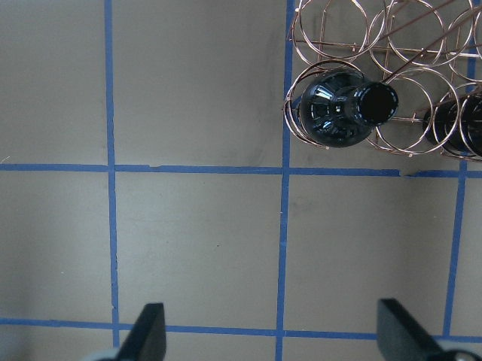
- Determine whether the gripper is lined up with the bottle at (342, 105) to a tolerance of 1.9 inches. Return JSON.
- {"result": false}
- Looking down the gripper's axis, how far ahead of the tips is the bottle at (342, 105)? Measure in inches. No need to be exact. Return JSON.
- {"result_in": 5}
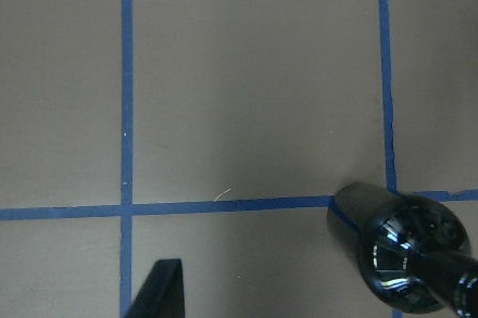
- Determine whether the gripper is lined up with the bottle to a tolerance of 1 inch. Return JSON.
- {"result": false}
- Looking down the gripper's axis, how far ahead of the tips is the bottle? Measure in inches. No need to be exact. Return JSON.
- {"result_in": 5}
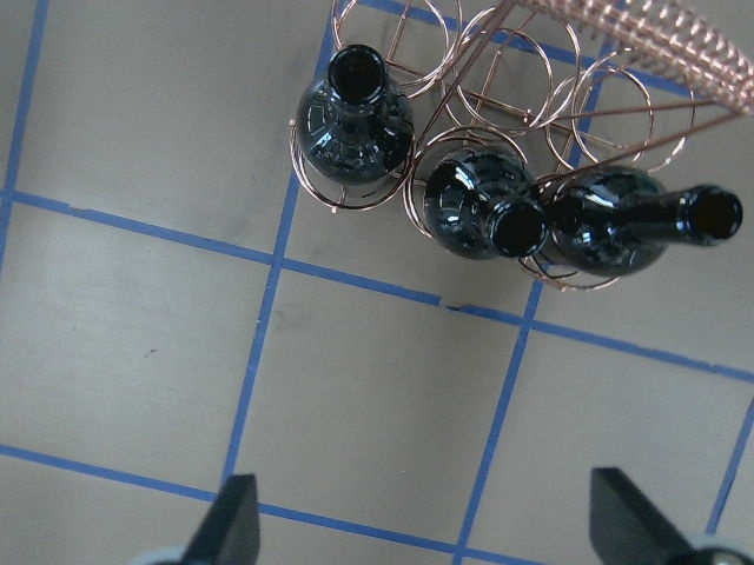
- Determine whether the gripper is lined up with the bottle at (614, 218) to a tolerance of 2 inches. Return JSON.
- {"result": false}
- Looking down the gripper's axis, how far ahead of the tips is the bottle at (614, 218)? Measure in inches. No need to be exact. Return JSON.
- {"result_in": 6}
